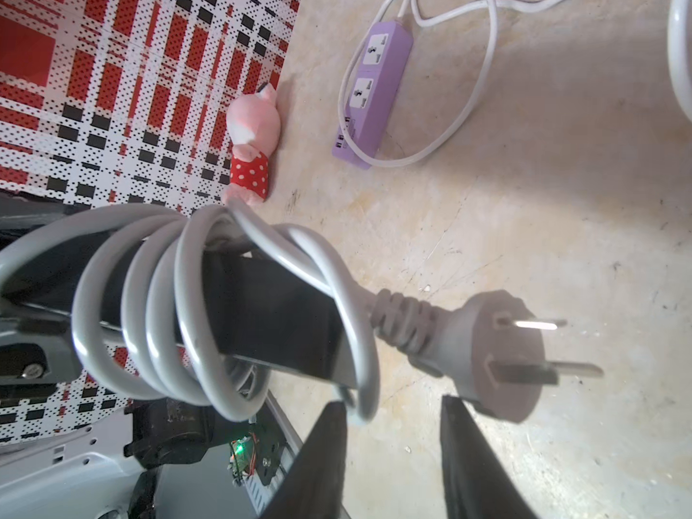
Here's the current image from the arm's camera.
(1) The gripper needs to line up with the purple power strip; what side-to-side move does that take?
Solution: Left 0.4 in.
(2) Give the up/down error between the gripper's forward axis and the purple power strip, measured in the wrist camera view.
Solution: Up 4.0 in.
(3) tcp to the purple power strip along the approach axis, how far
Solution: 14.4 in.
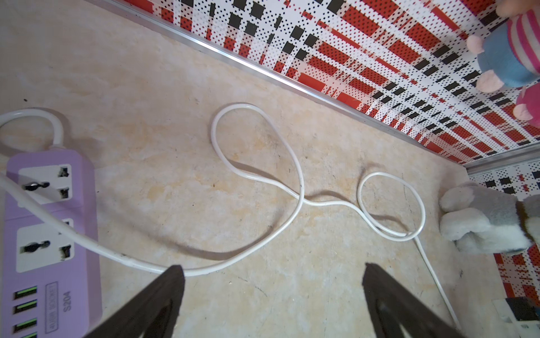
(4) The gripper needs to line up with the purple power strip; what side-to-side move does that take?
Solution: Left 6.8 in.
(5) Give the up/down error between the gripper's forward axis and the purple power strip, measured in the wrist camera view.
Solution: Down 3.3 in.
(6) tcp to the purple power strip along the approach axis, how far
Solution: 1.0 in.
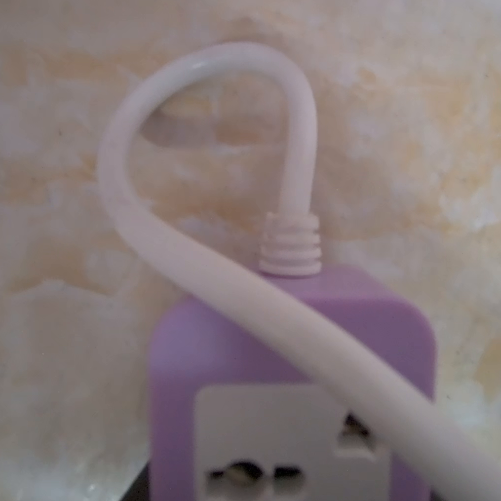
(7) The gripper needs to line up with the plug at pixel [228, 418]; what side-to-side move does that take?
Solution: Left 0.4 in.
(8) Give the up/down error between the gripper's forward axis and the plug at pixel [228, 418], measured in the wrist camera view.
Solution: Up 1.5 in.
